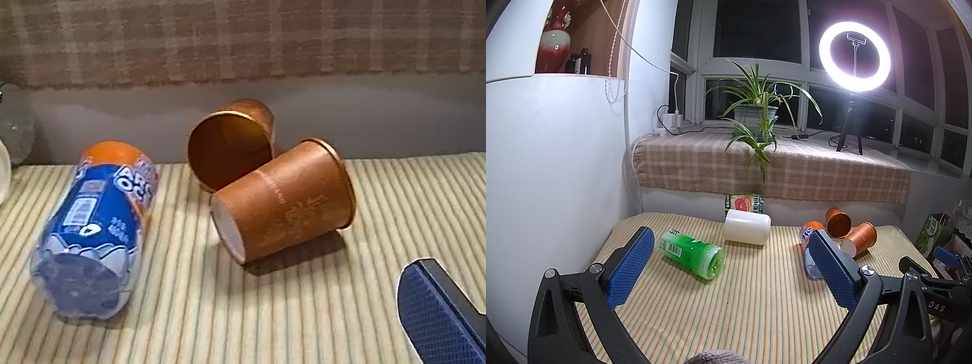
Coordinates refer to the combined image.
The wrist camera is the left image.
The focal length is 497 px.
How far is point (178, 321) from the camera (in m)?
0.29
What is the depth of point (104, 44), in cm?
45.3
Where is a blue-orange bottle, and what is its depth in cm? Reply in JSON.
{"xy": [99, 233], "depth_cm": 28.1}
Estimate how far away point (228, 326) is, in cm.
28.6
